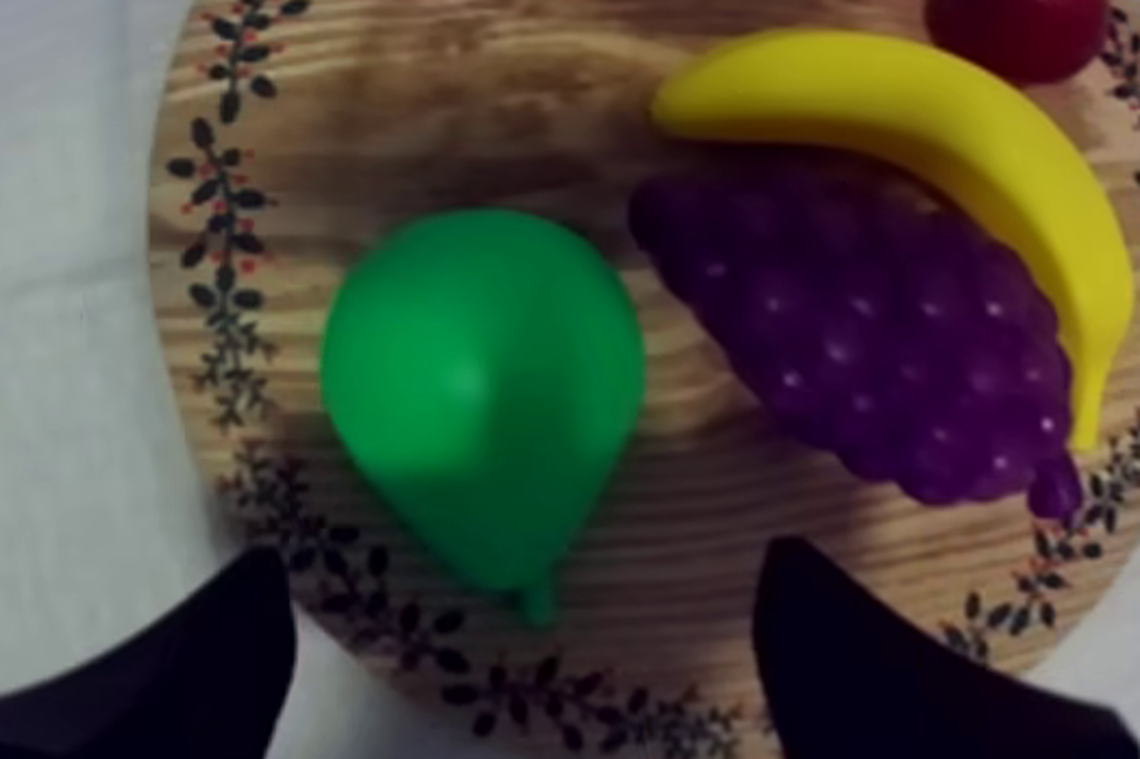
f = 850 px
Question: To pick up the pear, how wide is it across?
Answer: ~0.060 m.

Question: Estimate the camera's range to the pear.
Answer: ~0.144 m.

